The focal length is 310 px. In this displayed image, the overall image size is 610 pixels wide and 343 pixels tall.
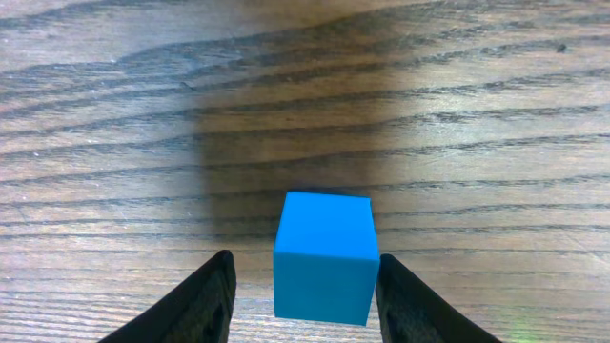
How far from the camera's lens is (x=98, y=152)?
94 mm

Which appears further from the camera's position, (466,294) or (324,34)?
(466,294)

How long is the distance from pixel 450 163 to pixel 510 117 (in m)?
0.018

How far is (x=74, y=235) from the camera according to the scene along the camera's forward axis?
0.113 meters

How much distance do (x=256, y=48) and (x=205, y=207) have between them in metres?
0.053

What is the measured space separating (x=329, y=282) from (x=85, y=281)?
4.25 inches

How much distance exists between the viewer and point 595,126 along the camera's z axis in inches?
3.13

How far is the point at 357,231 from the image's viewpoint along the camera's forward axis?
82 millimetres

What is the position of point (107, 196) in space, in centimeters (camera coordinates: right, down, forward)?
(-6.6, 0.7, 10.3)

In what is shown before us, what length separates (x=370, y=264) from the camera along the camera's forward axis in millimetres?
75

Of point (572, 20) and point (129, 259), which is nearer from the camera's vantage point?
point (572, 20)

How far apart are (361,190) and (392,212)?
1.3 cm

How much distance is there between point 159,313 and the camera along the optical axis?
0.067 metres

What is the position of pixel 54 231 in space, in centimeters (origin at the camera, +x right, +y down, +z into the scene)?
(-9.1, 2.1, 11.2)

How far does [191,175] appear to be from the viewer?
0.096 meters

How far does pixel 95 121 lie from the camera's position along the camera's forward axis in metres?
0.089

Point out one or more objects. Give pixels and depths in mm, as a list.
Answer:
- blue cube (324,256): 75 mm
